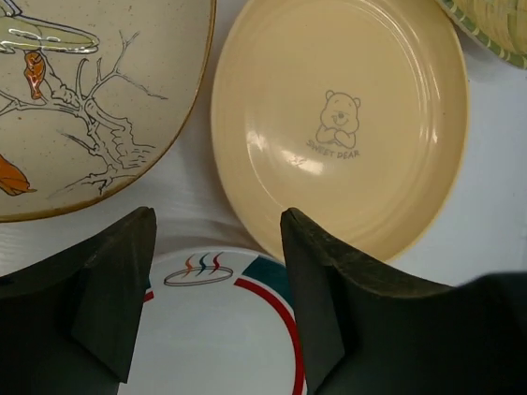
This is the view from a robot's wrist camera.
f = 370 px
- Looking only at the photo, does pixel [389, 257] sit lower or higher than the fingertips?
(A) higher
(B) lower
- B
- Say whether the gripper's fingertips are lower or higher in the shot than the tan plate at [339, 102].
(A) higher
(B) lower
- B
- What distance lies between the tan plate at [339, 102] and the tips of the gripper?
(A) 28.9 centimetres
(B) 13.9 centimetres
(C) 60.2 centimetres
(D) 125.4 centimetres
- B
